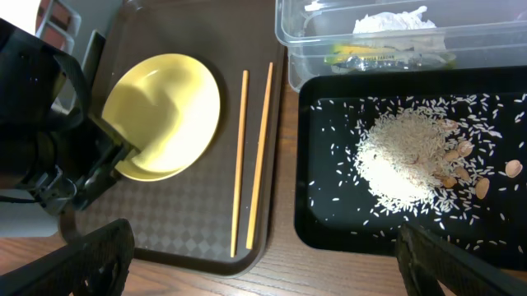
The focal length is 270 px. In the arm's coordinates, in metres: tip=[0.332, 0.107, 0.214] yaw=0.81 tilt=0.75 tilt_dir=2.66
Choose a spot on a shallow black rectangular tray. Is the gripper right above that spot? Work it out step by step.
Shallow black rectangular tray: pixel (330, 219)
Going straight down, the gripper lands at: (310, 233)
Gap right in the image ≈ 0.023 m
Gap up in the image ≈ 0.015 m
Image right, in the arm's axes = (cos(yaw), sin(yaw)) = (cos(0.81), sin(0.81)) = (0.689, 0.724)
Image up, in the arm's axes = (-sin(yaw), cos(yaw)) = (-0.724, 0.689)
Move = gap right × image right + gap up × image up = 0.023 × (0.689, 0.724) + 0.015 × (-0.724, 0.689) = (0.005, 0.027) m
Target = tip + move = (0.332, 0.107) + (0.005, 0.027) = (0.337, 0.134) m
Length of the move = √(0.005² + 0.027²) = 0.027 m
Lined up (within 0.02 m)? 0.027 ≥ 0.02, so no
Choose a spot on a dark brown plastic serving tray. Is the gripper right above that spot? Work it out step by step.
Dark brown plastic serving tray: pixel (176, 209)
Going straight down, the gripper lands at: (310, 233)
Gap right in the image ≈ -0.169 m
Gap up in the image ≈ 0.027 m
Image right, in the arm's axes = (cos(yaw), sin(yaw)) = (cos(0.81), sin(0.81)) = (0.689, 0.724)
Image up, in the arm's axes = (-sin(yaw), cos(yaw)) = (-0.724, 0.689)
Move = gap right × image right + gap up × image up = -0.169 × (0.689, 0.724) + 0.027 × (-0.724, 0.689) = (-0.136, -0.104) m
Target = tip + move = (0.332, 0.107) + (-0.136, -0.104) = (0.196, 0.003) m
Length of the move = √((-0.136)² + (-0.104)²) = 0.171 m
Lined up (within 0.02 m)? 0.171 ≥ 0.02, so no
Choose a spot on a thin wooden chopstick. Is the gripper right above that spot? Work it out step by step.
Thin wooden chopstick: pixel (251, 229)
Going straight down, the gripper lands at: (310, 233)
Gap right in the image ≈ -0.066 m
Gap up in the image ≈ 0.003 m
Image right, in the arm's axes = (cos(yaw), sin(yaw)) = (cos(0.81), sin(0.81)) = (0.689, 0.724)
Image up, in the arm's axes = (-sin(yaw), cos(yaw)) = (-0.724, 0.689)
Move = gap right × image right + gap up × image up = -0.066 × (0.689, 0.724) + 0.003 × (-0.724, 0.689) = (-0.048, -0.046) m
Target = tip + move = (0.332, 0.107) + (-0.048, -0.046) = (0.284, 0.061) m
Length of the move = √((-0.048)² + (-0.046)²) = 0.066 m
Lined up (within 0.02 m)? 0.066 ≥ 0.02, so no
